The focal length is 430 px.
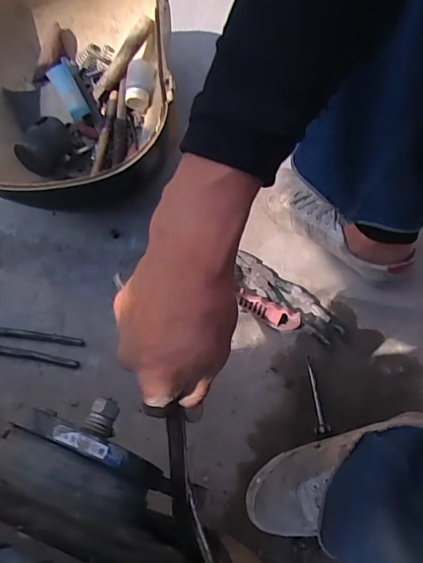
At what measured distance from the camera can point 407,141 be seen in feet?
1.506

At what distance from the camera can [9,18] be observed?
0.684m

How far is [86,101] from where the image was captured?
708 millimetres

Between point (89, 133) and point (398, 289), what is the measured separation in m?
0.562

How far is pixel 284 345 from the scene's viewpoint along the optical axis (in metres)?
0.628

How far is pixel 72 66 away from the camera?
73.4 cm

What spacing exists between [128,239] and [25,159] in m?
0.197

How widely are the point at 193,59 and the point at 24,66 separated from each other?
29.9 centimetres

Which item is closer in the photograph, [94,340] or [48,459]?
[48,459]

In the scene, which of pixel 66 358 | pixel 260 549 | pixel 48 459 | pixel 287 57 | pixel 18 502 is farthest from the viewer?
pixel 66 358

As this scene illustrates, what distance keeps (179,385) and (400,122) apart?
0.349 metres

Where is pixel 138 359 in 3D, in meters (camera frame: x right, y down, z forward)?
(-0.047, 0.050, 0.279)

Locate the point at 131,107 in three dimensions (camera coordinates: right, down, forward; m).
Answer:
(-0.133, -0.289, 0.716)

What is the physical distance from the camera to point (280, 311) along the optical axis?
61.5cm

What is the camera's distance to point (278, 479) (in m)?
0.522

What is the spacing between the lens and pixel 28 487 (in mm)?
265

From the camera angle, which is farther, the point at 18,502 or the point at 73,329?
the point at 73,329

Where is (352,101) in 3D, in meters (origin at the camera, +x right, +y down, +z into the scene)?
(0.137, -0.175, 0.419)

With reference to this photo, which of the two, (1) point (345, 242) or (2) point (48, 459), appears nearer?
(2) point (48, 459)

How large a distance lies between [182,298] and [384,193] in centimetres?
36.2

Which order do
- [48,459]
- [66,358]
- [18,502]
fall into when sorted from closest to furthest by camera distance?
1. [18,502]
2. [48,459]
3. [66,358]

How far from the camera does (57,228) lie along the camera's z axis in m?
0.679

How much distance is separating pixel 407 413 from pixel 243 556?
1.096 ft
